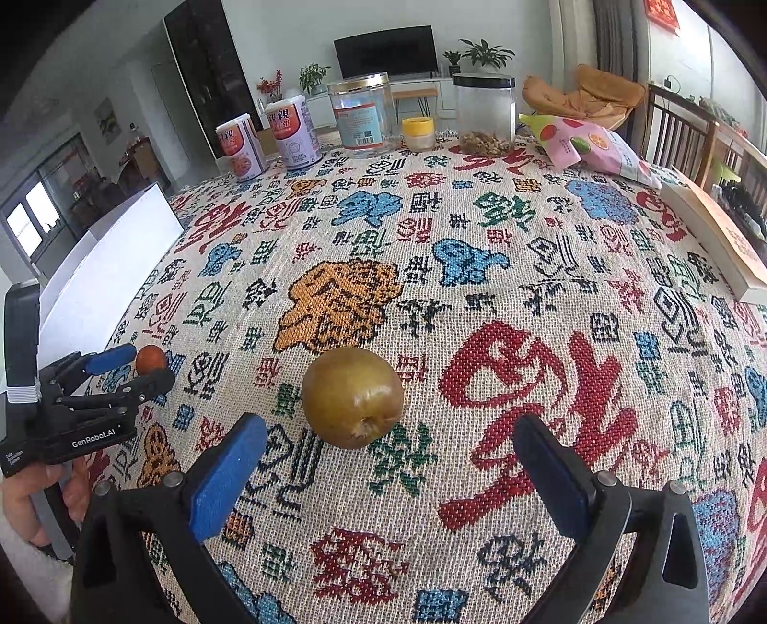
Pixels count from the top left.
I'm about to grab the pear. How wide is it, in centimeters? Answer: 4.6 centimeters
For this image, determine the depth of the pear. Answer in centimeters. Answer: 11.9 centimeters
